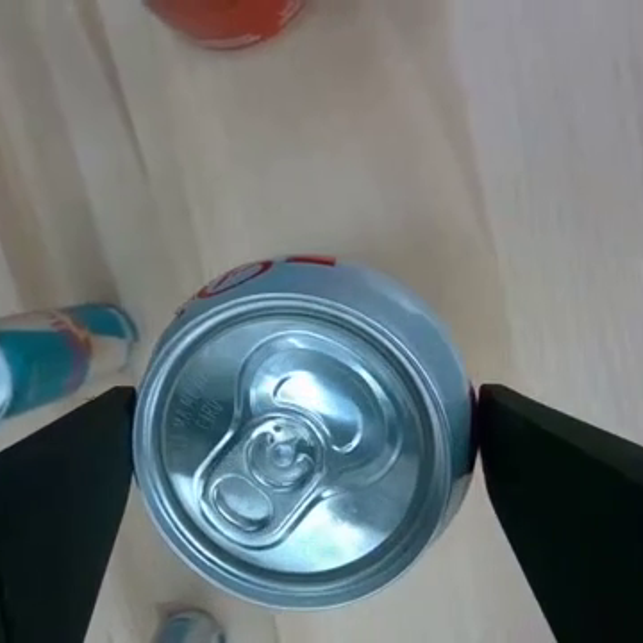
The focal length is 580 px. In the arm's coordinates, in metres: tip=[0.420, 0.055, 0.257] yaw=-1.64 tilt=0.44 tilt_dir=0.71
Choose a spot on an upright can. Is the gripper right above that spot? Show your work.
Upright can: at (302, 454)
Spot straight below the gripper: (319, 418)
Gap right in the image: about -0.001 m
Gap up in the image: about -0.003 m
Image right, in the arm's axes = (cos(yaw), sin(yaw)) = (cos(-1.64), sin(-1.64)) = (-0.069, -0.998)
Image up, in the arm's axes = (-sin(yaw), cos(yaw)) = (0.998, -0.069)
Move = gap right * image right + gap up * image up = -0.001 * (-0.069, -0.998) + (-0.003) * (0.998, -0.069) = (-0.003, 0.001) m
New position = tip + move = (0.420, 0.055) + (-0.003, 0.001) = (0.417, 0.056) m
Distance to move = sqrt((-0.003)^2 + 0.001^2) = 0.003 m
Lined up (within 0.02 m)? 0.003 < 0.02, so yes
